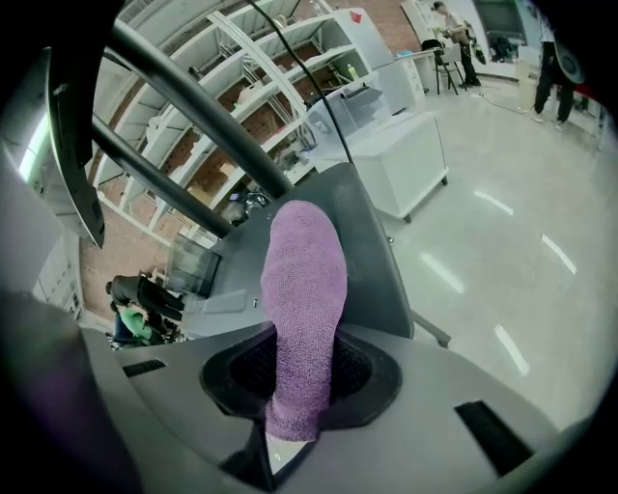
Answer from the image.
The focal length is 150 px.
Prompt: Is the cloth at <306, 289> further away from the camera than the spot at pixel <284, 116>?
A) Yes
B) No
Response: B)

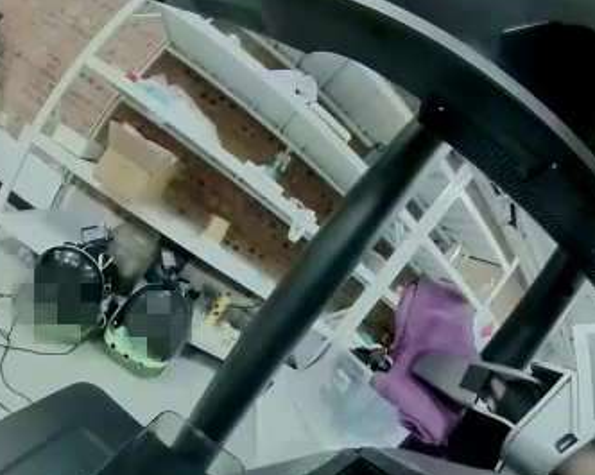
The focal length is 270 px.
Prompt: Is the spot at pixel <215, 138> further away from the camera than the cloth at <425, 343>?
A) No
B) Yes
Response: B)

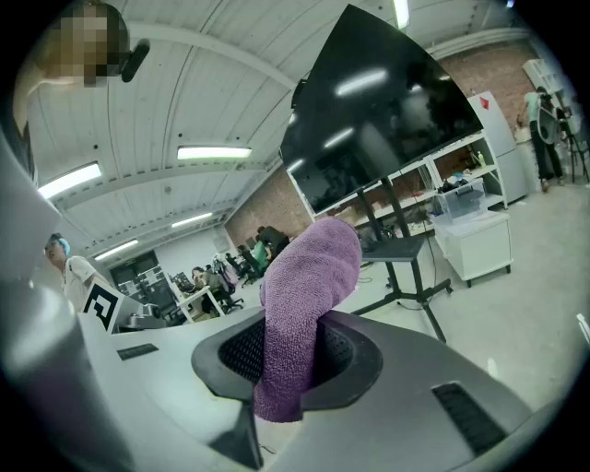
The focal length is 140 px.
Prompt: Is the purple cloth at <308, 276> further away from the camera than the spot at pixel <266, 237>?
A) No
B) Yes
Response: A)

